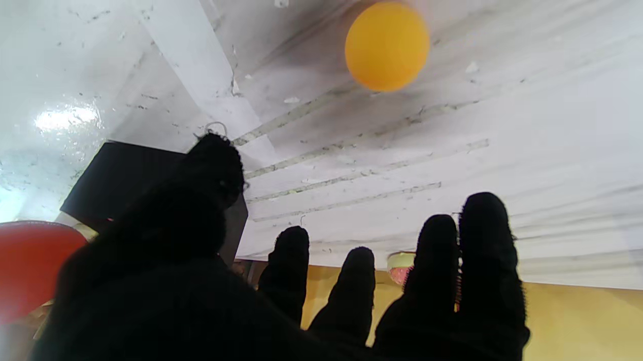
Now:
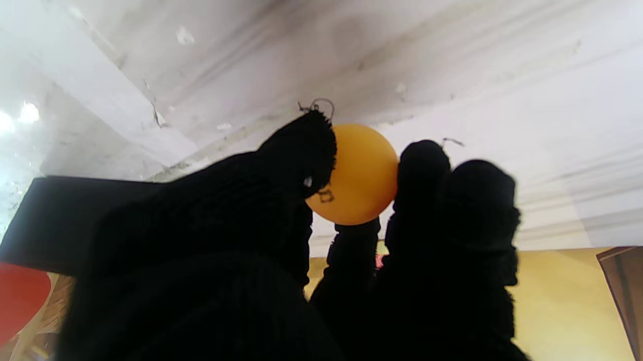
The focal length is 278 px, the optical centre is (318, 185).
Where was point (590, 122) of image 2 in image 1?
out of view
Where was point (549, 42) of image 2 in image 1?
[630, 26]
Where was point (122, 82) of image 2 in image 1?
[212, 46]
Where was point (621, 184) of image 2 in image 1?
out of view
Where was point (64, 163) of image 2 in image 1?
[135, 129]
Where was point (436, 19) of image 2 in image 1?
out of view
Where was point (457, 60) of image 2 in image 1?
[534, 40]
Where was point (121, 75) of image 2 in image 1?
[213, 37]
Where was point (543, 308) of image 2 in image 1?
[587, 352]
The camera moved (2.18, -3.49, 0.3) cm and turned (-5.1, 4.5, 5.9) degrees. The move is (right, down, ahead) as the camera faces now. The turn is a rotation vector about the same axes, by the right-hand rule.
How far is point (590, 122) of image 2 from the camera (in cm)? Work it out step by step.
Same point in image 1: out of view, so can't triangulate
Depth ≈ 18.0 cm
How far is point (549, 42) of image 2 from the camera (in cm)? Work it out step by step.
Same point in image 1: (630, 26)
Lens distortion: too large to triangulate
Depth ≈ 12.8 cm
